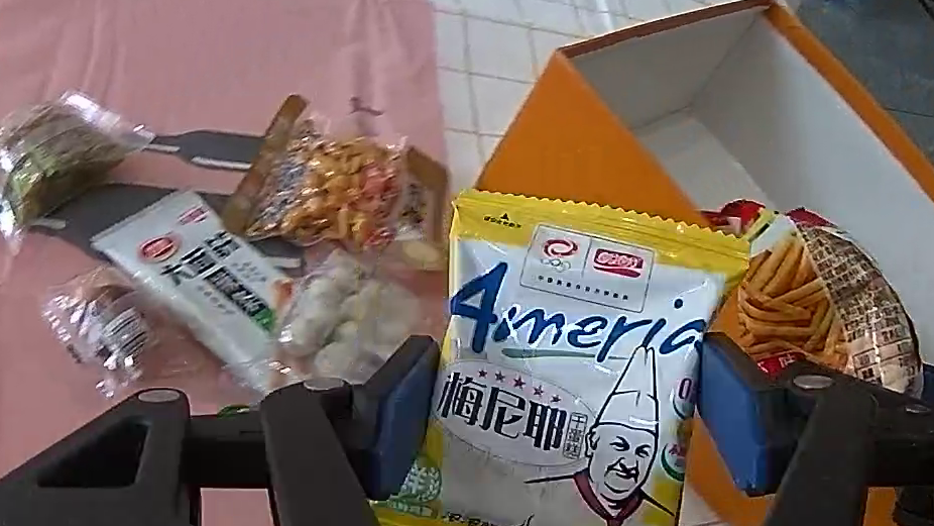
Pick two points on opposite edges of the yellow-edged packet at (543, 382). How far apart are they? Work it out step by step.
True span ≈ 4.7 cm
Endpoints: (443, 358), (690, 419)
Span in pixels = √((690 - 443)² + (419 - 358)²) = 254 px
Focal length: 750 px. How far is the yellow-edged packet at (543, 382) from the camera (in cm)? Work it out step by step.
Distance from the camera = focal length × true span / span in pixels = 750 × 4.7 / 254 = 13.9 cm
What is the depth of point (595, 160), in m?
0.335
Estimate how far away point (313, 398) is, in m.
0.097
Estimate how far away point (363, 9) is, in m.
0.463
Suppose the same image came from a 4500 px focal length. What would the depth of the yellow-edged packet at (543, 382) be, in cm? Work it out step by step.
Distance from the camera = focal length × true span / span in pixels = 4500 × 4.7 / 254 = 83.3 cm
